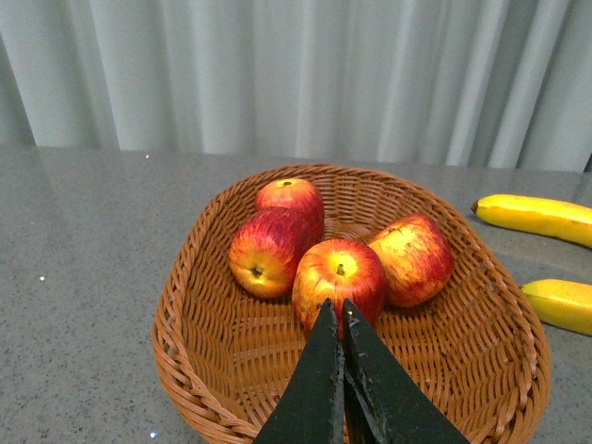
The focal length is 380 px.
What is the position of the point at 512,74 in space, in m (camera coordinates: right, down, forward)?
(0.341, -0.231, 0.589)

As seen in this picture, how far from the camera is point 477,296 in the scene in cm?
27.3

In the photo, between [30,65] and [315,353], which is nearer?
[315,353]

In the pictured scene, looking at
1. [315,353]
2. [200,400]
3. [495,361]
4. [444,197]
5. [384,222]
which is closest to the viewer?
[315,353]

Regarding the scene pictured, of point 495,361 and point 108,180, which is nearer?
point 495,361

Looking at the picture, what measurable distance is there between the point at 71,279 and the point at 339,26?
0.489 metres

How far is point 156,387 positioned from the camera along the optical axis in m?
0.252

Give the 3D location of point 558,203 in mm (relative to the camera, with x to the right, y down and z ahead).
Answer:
(310, -22, 439)

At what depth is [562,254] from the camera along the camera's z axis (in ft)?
1.360

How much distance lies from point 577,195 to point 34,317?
688 mm

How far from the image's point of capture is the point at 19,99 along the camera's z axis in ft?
2.087

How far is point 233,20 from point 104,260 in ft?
1.315

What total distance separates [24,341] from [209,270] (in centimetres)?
15.0

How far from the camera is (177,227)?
437 mm

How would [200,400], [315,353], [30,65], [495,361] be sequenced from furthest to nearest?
[30,65], [495,361], [200,400], [315,353]

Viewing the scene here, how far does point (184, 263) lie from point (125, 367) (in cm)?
8.5

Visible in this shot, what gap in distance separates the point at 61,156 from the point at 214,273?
1.632 feet

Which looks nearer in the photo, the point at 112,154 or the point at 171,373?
the point at 171,373

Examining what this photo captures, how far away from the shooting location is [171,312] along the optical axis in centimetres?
22.8

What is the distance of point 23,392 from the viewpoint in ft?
0.809

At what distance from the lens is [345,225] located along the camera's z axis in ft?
1.398

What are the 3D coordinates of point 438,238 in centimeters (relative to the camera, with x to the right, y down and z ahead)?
(10.8, 1.2, 28.5)

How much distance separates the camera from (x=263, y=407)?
23.1 centimetres
